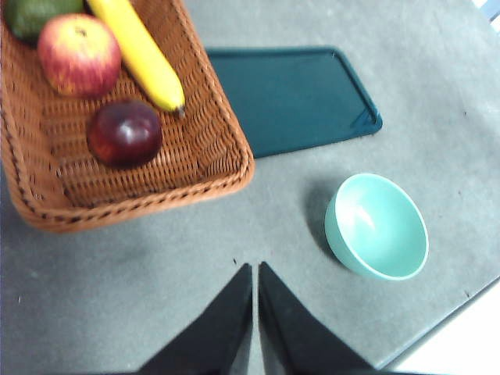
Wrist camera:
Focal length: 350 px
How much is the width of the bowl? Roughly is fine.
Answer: 5 inches
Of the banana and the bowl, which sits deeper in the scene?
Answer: the bowl
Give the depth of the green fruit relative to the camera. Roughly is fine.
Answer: 13 inches
